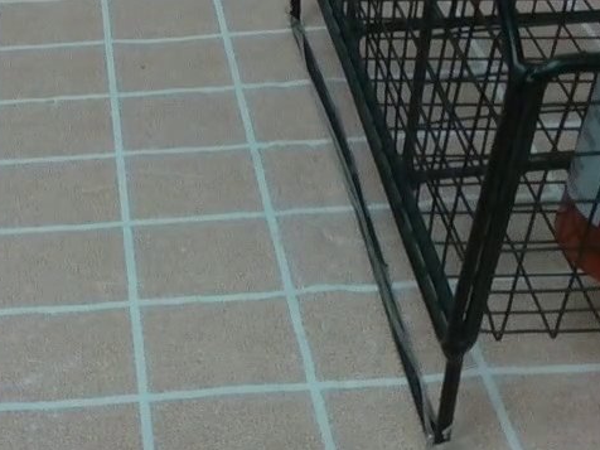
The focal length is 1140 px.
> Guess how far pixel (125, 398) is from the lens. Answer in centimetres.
around 31.6 cm
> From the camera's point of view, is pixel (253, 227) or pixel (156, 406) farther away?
pixel (253, 227)
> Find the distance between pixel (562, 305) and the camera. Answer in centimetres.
around 34.5 cm
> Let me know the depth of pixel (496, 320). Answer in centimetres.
around 35.3 cm
